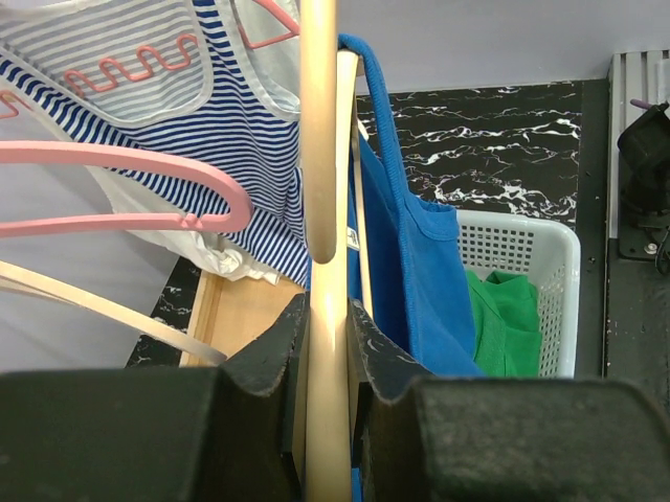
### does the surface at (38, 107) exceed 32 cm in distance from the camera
yep

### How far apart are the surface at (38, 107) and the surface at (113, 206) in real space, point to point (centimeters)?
18.5

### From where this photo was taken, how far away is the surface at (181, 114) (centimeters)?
48.5

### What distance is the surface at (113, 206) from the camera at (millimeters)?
612

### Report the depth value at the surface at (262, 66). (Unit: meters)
0.442

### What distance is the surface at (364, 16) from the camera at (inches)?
29.8

